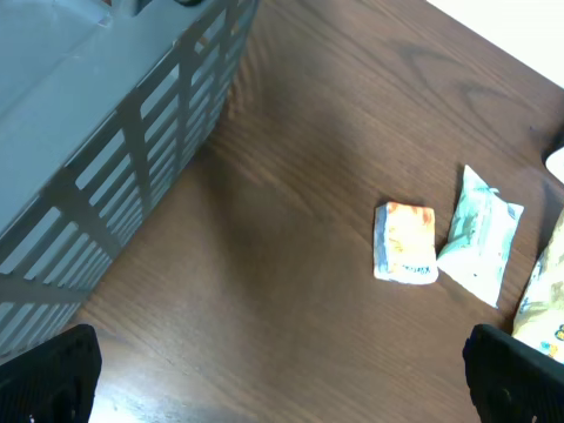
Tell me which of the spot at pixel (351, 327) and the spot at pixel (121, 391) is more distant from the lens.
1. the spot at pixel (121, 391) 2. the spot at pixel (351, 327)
2.
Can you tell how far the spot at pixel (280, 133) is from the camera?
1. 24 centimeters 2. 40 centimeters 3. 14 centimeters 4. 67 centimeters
2.
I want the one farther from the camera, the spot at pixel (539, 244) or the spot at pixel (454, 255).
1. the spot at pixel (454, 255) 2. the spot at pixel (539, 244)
2.
